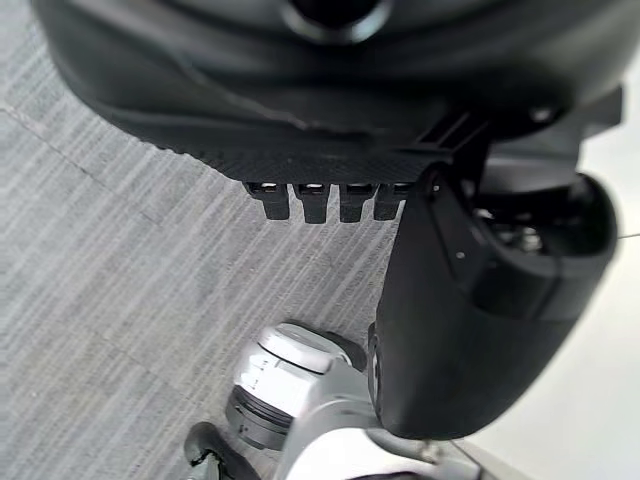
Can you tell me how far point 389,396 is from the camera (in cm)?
8.2

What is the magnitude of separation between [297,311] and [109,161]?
455 mm

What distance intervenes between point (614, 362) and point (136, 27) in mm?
495

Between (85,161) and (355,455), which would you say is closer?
(355,455)

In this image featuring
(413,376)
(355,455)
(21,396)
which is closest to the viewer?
(413,376)

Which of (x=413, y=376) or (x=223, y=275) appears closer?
(x=413, y=376)

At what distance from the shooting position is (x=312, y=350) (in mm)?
260

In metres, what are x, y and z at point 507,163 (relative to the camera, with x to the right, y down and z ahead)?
(0.029, -0.016, 0.051)

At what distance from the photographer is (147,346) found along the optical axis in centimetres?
55.8

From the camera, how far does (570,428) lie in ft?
1.125

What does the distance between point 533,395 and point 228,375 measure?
504mm

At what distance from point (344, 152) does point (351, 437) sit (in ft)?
0.472

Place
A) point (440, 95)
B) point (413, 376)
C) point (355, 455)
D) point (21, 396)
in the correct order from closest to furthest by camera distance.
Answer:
point (440, 95)
point (413, 376)
point (355, 455)
point (21, 396)

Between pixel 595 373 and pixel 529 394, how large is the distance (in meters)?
0.090

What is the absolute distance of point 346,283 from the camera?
0.608m

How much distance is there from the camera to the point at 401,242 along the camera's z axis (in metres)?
0.072

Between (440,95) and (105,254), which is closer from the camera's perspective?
(440,95)

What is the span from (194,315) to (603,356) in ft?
2.069

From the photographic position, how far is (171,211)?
574 millimetres

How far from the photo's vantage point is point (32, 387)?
0.531 m

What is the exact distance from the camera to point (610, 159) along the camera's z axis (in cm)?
36.4

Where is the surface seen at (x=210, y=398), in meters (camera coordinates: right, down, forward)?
(-0.232, 0.270, 0.567)

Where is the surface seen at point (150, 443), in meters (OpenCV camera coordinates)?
(-0.339, 0.348, 0.553)
